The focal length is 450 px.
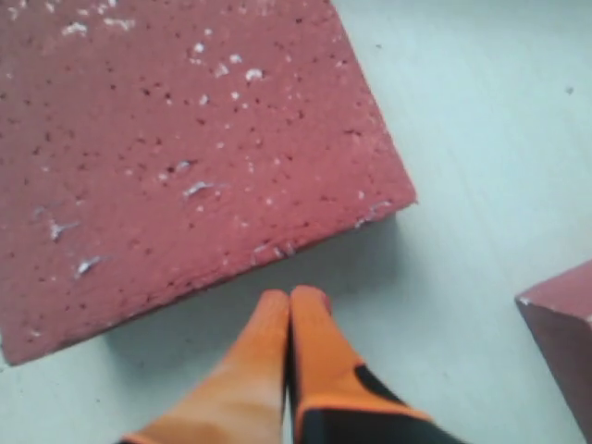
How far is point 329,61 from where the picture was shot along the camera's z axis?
0.116m

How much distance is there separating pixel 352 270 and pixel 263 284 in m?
0.033

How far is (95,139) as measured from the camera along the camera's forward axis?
11.8cm

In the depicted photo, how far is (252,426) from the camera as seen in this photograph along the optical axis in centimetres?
6.2

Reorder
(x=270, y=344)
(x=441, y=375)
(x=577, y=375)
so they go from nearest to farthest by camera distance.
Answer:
(x=270, y=344)
(x=577, y=375)
(x=441, y=375)

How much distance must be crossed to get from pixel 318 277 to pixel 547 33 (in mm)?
120

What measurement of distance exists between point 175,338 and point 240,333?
0.024 metres

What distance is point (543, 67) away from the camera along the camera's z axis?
0.164m

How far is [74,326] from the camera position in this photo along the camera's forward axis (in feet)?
0.376

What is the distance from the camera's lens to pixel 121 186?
11.7 cm

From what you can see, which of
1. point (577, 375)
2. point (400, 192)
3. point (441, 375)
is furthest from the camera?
point (441, 375)

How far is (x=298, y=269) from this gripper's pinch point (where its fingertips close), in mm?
45

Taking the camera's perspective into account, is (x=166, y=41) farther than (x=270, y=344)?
Yes

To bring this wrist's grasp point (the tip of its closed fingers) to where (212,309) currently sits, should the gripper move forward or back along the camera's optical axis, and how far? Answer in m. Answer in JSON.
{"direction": "forward", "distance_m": 0.045}

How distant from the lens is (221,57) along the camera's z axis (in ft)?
0.387

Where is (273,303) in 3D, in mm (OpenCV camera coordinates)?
(-5, 23, 105)

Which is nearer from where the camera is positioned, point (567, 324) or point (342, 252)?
point (567, 324)

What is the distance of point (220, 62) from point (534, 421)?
0.501 feet

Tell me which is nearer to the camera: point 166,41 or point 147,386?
point 166,41

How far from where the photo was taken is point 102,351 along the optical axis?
167 mm

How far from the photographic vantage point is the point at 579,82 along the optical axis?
163 millimetres

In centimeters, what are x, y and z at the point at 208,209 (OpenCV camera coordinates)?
(-2.2, 0.2, 11.5)

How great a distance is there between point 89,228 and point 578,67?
169mm

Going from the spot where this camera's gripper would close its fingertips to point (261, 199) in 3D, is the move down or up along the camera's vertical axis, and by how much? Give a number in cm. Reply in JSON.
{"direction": "up", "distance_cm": 3.3}

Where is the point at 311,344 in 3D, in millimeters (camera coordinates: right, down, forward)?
(3, 27, 87)

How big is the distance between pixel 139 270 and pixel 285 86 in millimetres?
59

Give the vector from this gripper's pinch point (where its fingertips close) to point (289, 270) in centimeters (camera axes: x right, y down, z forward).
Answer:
(-0.1, -0.8, 4.4)
